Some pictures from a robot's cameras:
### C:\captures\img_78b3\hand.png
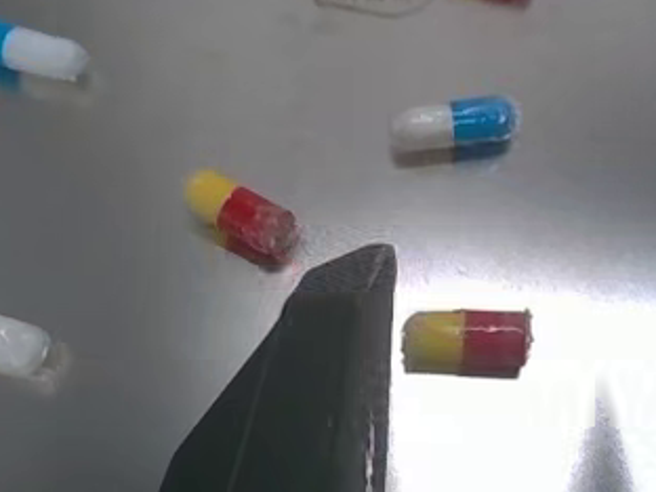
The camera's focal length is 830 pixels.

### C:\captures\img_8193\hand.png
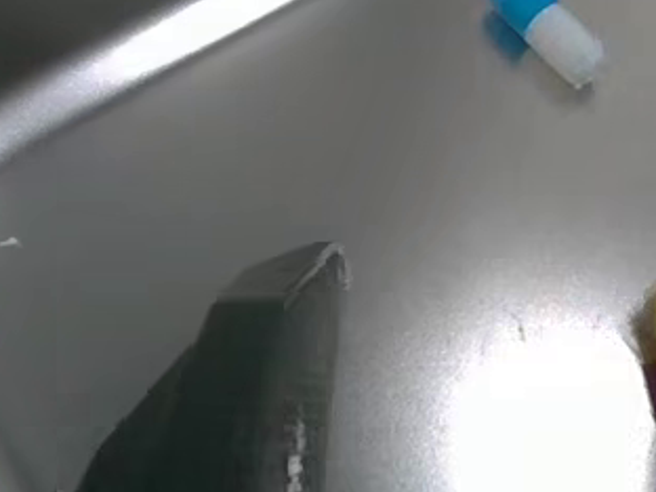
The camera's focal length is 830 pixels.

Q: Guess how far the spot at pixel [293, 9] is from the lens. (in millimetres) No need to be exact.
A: 126 mm
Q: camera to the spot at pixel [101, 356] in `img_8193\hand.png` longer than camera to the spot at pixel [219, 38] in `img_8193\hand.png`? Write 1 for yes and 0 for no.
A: 0
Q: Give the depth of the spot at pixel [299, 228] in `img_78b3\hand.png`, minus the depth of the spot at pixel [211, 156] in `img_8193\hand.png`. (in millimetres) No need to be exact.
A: 20 mm
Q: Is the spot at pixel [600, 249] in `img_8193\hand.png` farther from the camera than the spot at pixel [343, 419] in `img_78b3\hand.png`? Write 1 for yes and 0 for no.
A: 1
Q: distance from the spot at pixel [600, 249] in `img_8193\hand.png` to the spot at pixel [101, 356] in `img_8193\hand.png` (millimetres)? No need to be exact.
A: 63 mm
